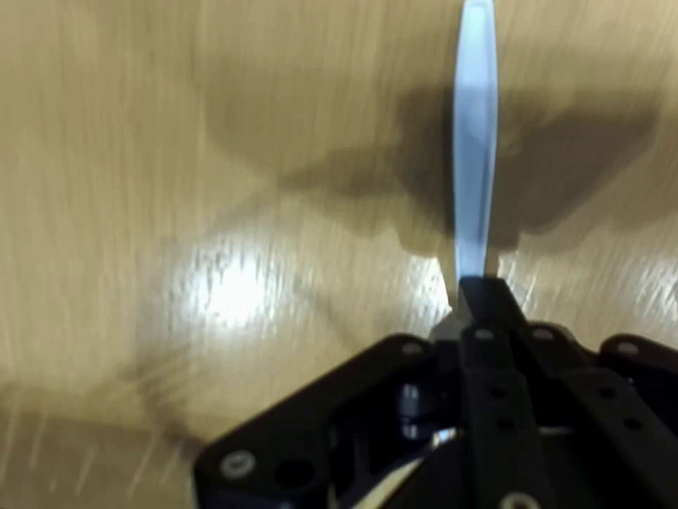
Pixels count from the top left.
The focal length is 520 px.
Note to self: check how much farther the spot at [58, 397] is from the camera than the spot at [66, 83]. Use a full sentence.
The depth offset of the spot at [58, 397] relative to the spot at [66, 83] is 53 millimetres.

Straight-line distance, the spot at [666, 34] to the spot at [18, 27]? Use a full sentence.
As the crow flies, the spot at [666, 34] to the spot at [18, 27] is 170 millimetres.

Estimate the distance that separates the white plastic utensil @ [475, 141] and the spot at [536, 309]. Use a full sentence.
As the crow flies, the white plastic utensil @ [475, 141] to the spot at [536, 309] is 65 millimetres.

